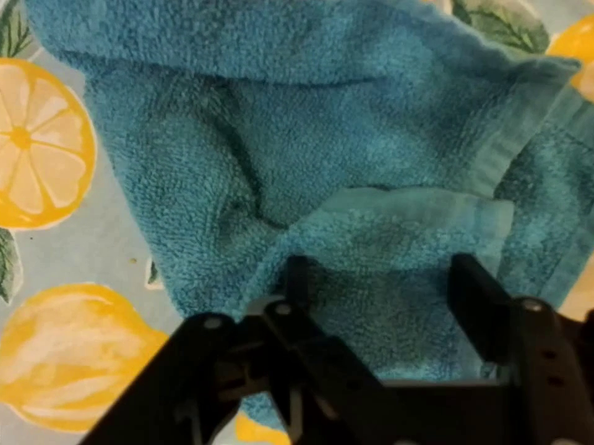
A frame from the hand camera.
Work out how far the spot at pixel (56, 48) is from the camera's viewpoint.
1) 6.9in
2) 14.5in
1)
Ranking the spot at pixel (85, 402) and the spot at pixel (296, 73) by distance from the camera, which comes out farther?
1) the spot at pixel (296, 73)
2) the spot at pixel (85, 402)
2)
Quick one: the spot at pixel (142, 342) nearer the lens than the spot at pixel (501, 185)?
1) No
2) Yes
1)
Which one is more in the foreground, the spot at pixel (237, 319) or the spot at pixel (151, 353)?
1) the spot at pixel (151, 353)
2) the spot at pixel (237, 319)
2)
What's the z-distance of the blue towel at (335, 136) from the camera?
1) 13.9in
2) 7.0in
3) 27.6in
2)
